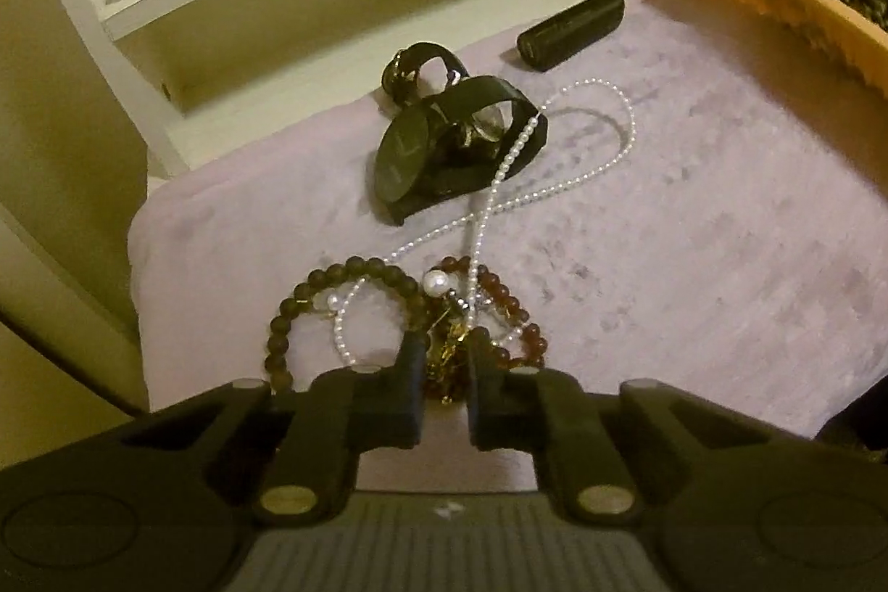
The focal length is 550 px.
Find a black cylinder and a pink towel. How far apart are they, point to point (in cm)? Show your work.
Black cylinder: at (570, 30), depth ≈ 26.5 cm
Pink towel: at (716, 262), depth ≈ 18.0 cm
Offset in the image plane ≈ 11.8 cm
Depth offset = 26.5 − 18.0 = 8.5 cm
Distance = √(offset in the image plane² + depth offset²) = √(11.8² + 8.5²) = 14.5 cm
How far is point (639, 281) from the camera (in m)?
0.181
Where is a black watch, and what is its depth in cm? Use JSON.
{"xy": [433, 145], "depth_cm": 20.0}
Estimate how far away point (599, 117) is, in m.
0.237
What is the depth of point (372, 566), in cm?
4.9
